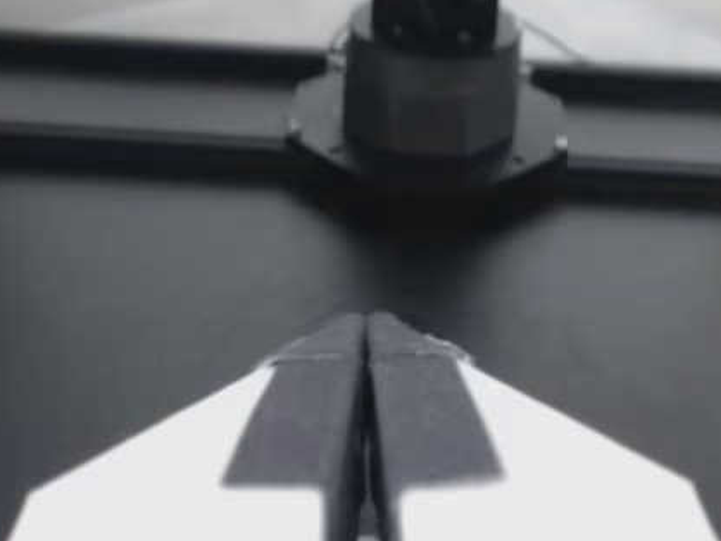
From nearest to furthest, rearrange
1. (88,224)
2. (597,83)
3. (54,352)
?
(54,352) < (88,224) < (597,83)

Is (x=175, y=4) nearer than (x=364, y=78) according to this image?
No

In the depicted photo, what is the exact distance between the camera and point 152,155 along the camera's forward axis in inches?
31.22

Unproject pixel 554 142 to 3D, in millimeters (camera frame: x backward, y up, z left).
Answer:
(-773, 90, -136)

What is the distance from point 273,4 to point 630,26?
13.14 inches

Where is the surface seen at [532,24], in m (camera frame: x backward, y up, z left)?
(-1.024, 0.229, -0.159)

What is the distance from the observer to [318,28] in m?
1.053

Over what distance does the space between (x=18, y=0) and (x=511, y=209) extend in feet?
1.793

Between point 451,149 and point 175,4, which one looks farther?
point 175,4

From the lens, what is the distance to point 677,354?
61.4 centimetres

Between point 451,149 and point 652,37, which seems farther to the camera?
point 652,37

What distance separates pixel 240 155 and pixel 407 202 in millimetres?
128

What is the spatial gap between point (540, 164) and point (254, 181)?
0.650 ft

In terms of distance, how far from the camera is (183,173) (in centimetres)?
77.9

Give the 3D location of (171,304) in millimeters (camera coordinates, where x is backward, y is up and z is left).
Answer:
(-648, -20, 111)

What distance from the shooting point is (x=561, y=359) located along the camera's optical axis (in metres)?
0.608

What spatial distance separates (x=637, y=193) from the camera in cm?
76.7

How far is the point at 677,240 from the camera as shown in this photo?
2.345 feet

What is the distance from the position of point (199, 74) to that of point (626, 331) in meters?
0.453

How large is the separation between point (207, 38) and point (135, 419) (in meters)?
0.571

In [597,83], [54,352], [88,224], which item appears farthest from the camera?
[597,83]

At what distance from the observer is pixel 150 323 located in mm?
632

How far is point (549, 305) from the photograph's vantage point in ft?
2.138
